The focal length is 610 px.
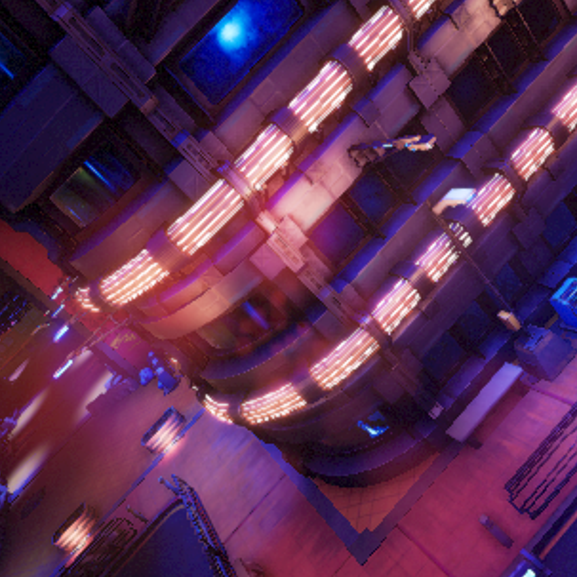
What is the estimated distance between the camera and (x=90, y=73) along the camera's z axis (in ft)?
38.7

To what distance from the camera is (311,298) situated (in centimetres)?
1476

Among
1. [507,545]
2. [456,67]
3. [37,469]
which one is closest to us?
[507,545]

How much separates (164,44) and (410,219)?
680 cm

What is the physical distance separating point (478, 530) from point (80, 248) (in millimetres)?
11508

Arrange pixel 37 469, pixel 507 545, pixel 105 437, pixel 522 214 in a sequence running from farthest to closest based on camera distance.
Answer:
pixel 37 469, pixel 105 437, pixel 522 214, pixel 507 545

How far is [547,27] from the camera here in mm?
16518

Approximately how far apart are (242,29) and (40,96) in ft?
15.0

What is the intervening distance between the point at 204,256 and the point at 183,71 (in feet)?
12.9

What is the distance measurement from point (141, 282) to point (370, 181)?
6.15 metres

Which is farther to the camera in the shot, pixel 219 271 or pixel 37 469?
pixel 37 469

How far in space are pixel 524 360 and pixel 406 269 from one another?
438 centimetres

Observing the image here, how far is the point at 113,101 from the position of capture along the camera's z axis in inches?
474

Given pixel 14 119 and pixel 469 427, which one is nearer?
pixel 14 119

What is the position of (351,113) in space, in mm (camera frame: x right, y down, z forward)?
(1406, -3913, 14238)

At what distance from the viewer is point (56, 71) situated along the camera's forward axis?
11790 mm

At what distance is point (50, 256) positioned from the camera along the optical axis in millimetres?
15712

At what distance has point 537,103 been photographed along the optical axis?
1592cm

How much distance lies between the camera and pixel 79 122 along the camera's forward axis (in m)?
12.2

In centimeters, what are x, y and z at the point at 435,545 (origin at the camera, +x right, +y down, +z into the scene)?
(352, 623, 1428)

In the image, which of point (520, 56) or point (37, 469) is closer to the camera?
point (520, 56)

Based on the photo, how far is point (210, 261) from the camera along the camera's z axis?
13727mm

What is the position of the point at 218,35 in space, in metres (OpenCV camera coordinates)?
(-1.53, -5.35, 13.50)
